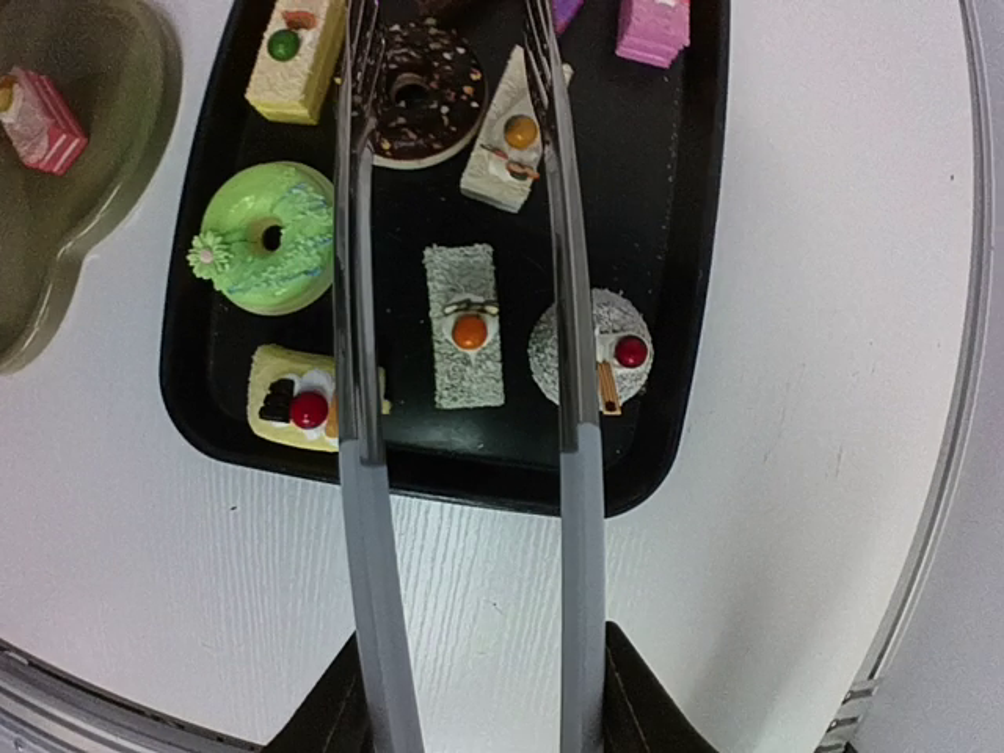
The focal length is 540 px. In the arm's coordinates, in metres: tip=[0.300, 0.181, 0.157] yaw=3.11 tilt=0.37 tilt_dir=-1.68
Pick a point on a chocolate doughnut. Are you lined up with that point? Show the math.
Chocolate doughnut: pixel (414, 93)
Where the gripper would land: (477, 458)
Offset right in the image ≈ -0.024 m
Offset up in the image ≈ 0.163 m
Image right, in the arm's axes = (cos(yaw), sin(yaw)) = (cos(3.11), sin(3.11)) = (-1.000, 0.032)
Image up, in the arm's axes = (-sin(yaw), cos(yaw)) = (-0.032, -1.000)
Move = offset right × image right + offset up × image up = -0.024 × (-1.000, 0.032) + 0.163 × (-0.032, -1.000) = (0.019, -0.164) m
Target = tip + move = (0.300, 0.181) + (0.019, -0.164) = (0.319, 0.017) m
Distance to move = √(0.019² + (-0.164)²) = 0.165 m
Lined up (within 0.02 m)? 0.165 ≥ 0.02, so no
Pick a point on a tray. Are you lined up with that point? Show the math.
Tray: pixel (672, 189)
Where the gripper would land: (477, 458)
Offset right in the image ≈ 0.097 m
Offset up in the image ≈ 0.128 m
Image right, in the arm's axes = (cos(yaw), sin(yaw)) = (cos(3.11), sin(3.11)) = (-1.000, 0.032)
Image up, in the arm's axes = (-sin(yaw), cos(yaw)) = (-0.032, -1.000)
Move = offset right × image right + offset up × image up = 0.097 × (-1.000, 0.032) + 0.128 × (-0.032, -1.000) = (-0.101, -0.125) m
Target = tip + move = (0.300, 0.181) + (-0.101, -0.125) = (0.199, 0.056) m
Distance to move = √((-0.101)² + (-0.125)²) = 0.161 m
Lined up (within 0.02 m)? 0.161 ≥ 0.02, so no
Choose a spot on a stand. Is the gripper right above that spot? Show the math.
Stand: pixel (94, 220)
Where the gripper would land: (477, 458)
Offset right in the image ≈ -0.197 m
Offset up in the image ≈ 0.126 m
Image right, in the arm's axes = (cos(yaw), sin(yaw)) = (cos(3.11), sin(3.11)) = (-1.000, 0.032)
Image up, in the arm's axes = (-sin(yaw), cos(yaw)) = (-0.032, -1.000)
Move = offset right × image right + offset up × image up = -0.197 × (-1.000, 0.032) + 0.126 × (-0.032, -1.000) = (0.193, -0.132) m
Target = tip + move = (0.300, 0.181) + (0.193, -0.132) = (0.493, 0.049) m
Distance to move = √(0.193² + (-0.132)²) = 0.234 m
Lined up (within 0.02 m)? 0.234 ≥ 0.02, so no
